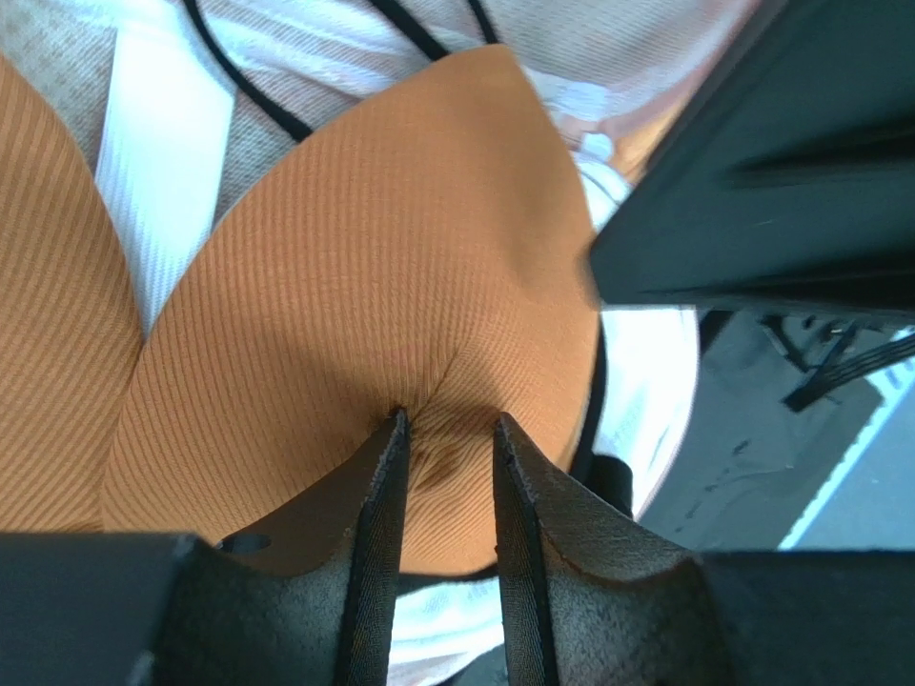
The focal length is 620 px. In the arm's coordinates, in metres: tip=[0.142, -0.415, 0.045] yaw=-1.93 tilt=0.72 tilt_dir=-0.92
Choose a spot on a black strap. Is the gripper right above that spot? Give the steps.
Black strap: pixel (289, 127)
Spot straight below the gripper: (449, 428)
Offset right in the picture: about -0.028 m
Offset up in the picture: about 0.069 m
Picture right, in the arm's axes = (cos(yaw), sin(yaw)) = (cos(-1.93), sin(-1.93)) = (-0.352, -0.936)
Picture up, in the arm's axes = (-sin(yaw), cos(yaw)) = (0.936, -0.352)
Move = offset right * picture right + offset up * picture up = -0.028 * (-0.352, -0.936) + 0.069 * (0.936, -0.352) = (0.074, 0.002) m
New position = tip + move = (0.142, -0.415) + (0.074, 0.002) = (0.216, -0.413) m
Length of the move = sqrt(0.074^2 + 0.002^2) = 0.074 m
Lined up (within 0.02 m)? 0.074 >= 0.02, so no
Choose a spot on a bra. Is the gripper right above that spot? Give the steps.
Bra: pixel (382, 292)
Spot straight below the gripper: (449, 428)
Offset right in the picture: about -0.017 m
Offset up in the picture: about 0.035 m
Picture right, in the arm's axes = (cos(yaw), sin(yaw)) = (cos(-1.93), sin(-1.93)) = (-0.352, -0.936)
Picture up, in the arm's axes = (-sin(yaw), cos(yaw)) = (0.936, -0.352)
Move = offset right * picture right + offset up * picture up = -0.017 * (-0.352, -0.936) + 0.035 * (0.936, -0.352) = (0.039, 0.004) m
New position = tip + move = (0.142, -0.415) + (0.039, 0.004) = (0.181, -0.411) m
Length of the move = sqrt(0.039^2 + 0.004^2) = 0.039 m
Lined up (within 0.02 m)? 0.039 >= 0.02, so no
